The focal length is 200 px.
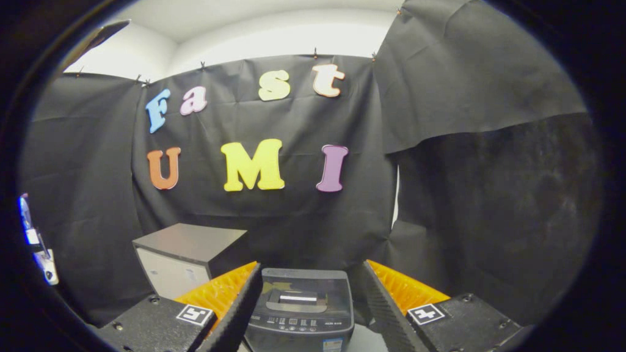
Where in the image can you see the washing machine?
[301, 323]

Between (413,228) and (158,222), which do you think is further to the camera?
(158,222)

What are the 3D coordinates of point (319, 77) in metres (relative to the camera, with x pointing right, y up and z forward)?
(0.036, 0.635, 0.976)

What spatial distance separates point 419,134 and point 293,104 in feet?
2.164

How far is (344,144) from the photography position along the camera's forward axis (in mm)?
995

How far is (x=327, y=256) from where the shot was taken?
1007mm

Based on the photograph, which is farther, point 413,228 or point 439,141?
point 413,228

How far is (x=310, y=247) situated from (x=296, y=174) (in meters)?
0.465

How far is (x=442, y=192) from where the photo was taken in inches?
25.22

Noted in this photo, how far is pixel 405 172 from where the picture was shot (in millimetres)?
903

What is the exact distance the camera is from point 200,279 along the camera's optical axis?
0.396 m

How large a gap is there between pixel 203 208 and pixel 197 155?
0.355 meters

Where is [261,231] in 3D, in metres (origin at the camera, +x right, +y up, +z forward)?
(-0.285, -0.346, 1.009)

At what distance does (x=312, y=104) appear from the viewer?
0.976m

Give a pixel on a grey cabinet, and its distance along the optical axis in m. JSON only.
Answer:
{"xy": [186, 256], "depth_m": 0.439}

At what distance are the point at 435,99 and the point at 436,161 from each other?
285 mm

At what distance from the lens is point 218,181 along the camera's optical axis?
99.5cm

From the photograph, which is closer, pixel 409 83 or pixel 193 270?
pixel 193 270

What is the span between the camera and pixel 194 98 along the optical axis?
0.971m
